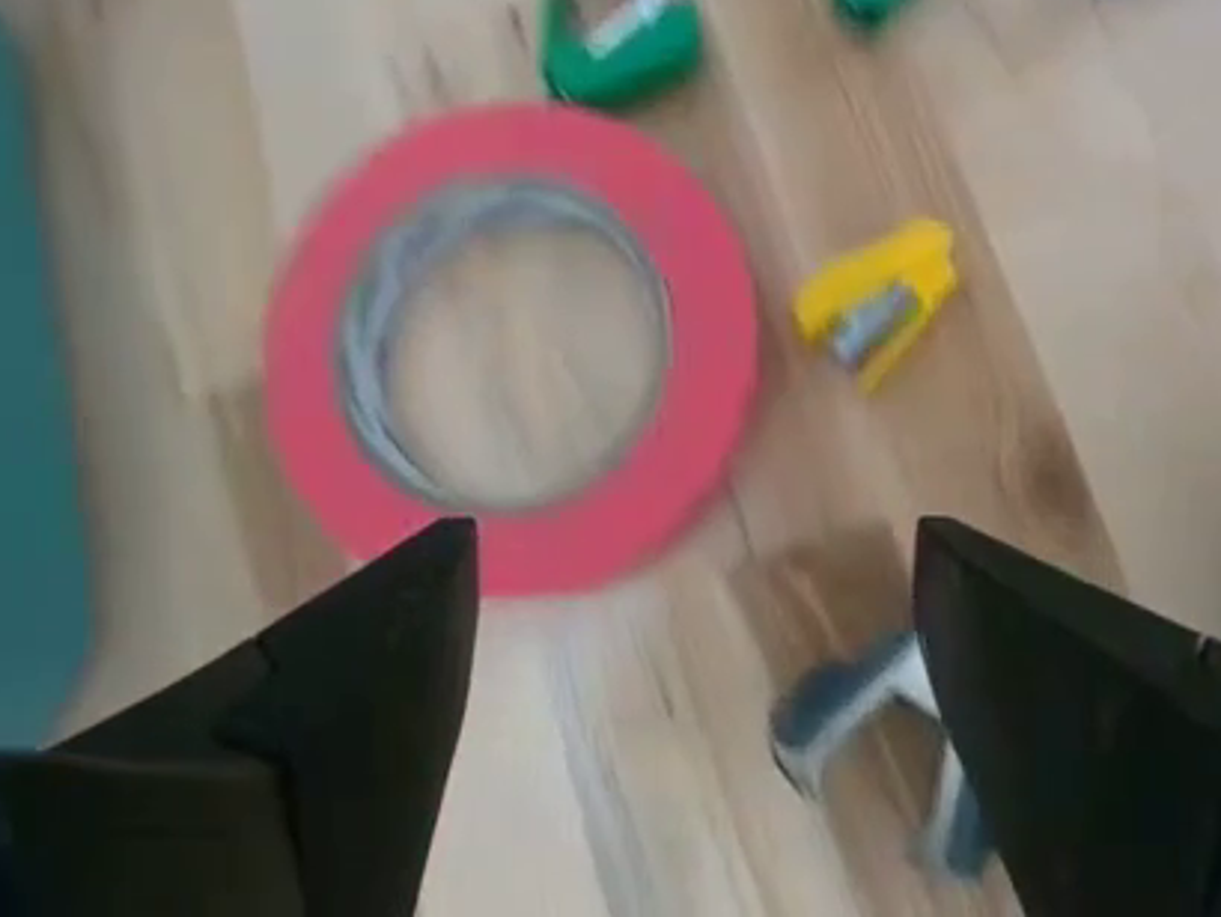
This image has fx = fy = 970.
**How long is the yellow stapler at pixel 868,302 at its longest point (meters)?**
Roughly 0.037m

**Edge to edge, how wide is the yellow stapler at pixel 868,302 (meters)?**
Roughly 0.024m

